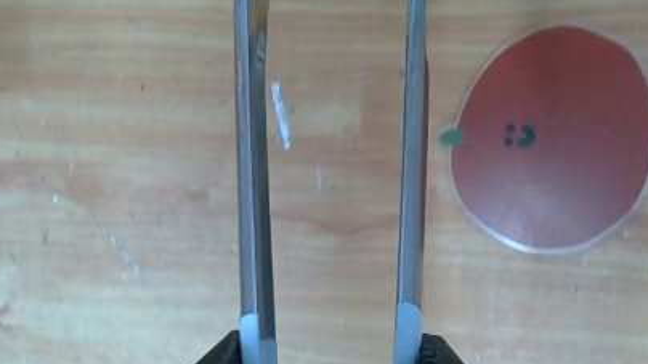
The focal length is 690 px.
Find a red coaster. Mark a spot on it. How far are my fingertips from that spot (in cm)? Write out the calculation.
Where the fingertips would meet: at (338, 353), depth ≈ 14.9 cm
Red coaster: at (554, 154), depth ≈ 27.1 cm
Ahead = object depth - fingertip depth = 27.1 - 14.9 = 12.2 cm
Right of the fingertips ≈ 8.0 cm
Down from the fingertips ≈ -6.2 cm
Total distance = sqrt(ahead^2 + right^2 + down^2) = sqrt(12.2^2 + 8.0^2 + (-6.2)^2) = 15.9 cm
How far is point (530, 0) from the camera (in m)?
0.26
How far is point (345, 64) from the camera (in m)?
0.27
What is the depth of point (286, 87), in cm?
27.7
